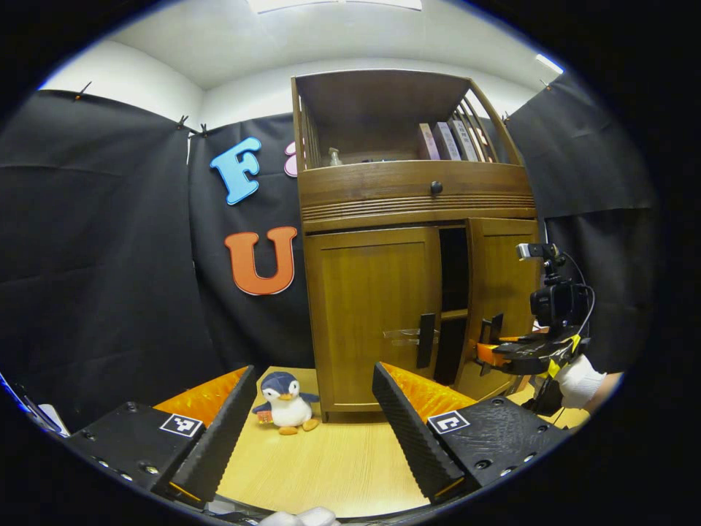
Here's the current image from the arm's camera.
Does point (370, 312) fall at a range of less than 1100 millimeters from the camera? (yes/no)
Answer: Yes.
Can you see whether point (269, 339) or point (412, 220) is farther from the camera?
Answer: Point (269, 339).
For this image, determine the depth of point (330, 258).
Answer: 465 millimeters.
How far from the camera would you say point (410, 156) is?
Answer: 839 millimeters.
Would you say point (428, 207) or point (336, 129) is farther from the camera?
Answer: Point (336, 129).
